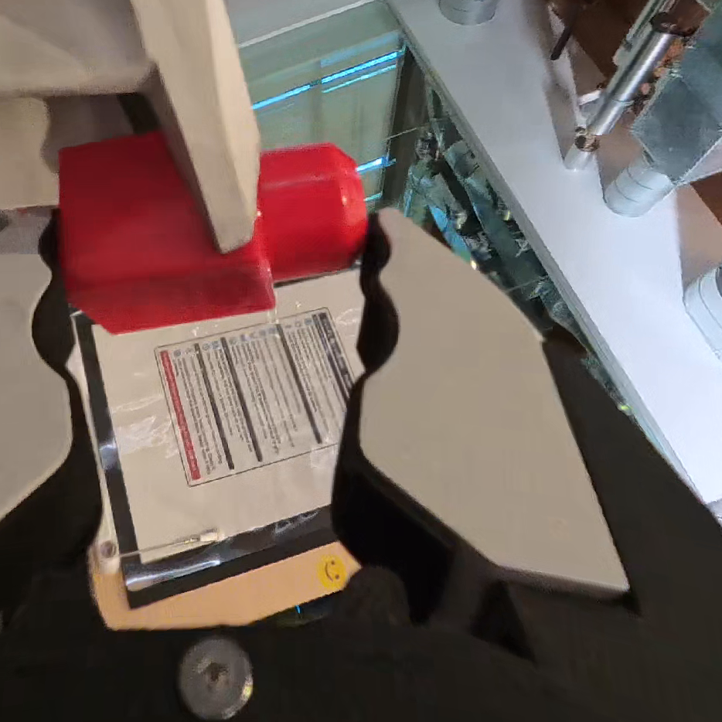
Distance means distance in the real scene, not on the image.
(1) Point 495,129 from point 136,362, distance?
Solution: 311 cm
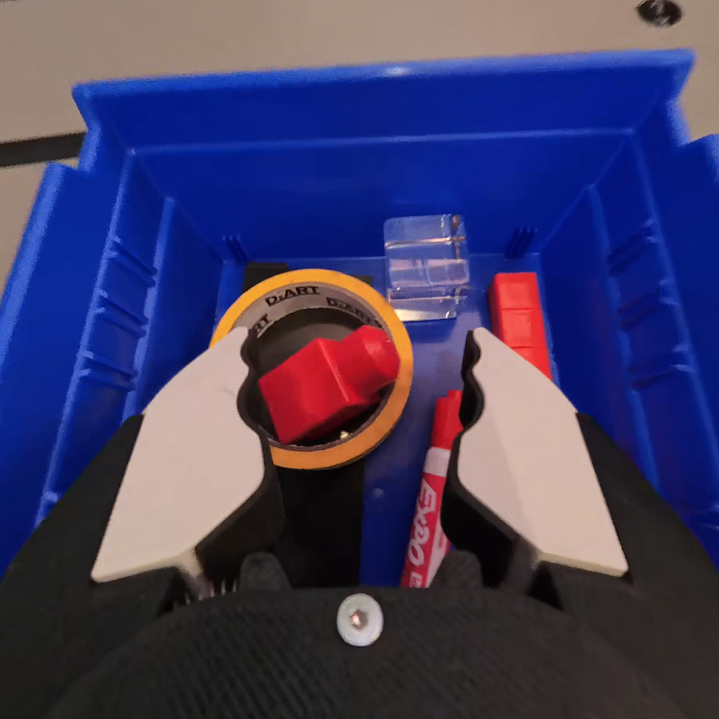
(2) Point 168,179 from point 140,138, distance?
Solution: 2 cm
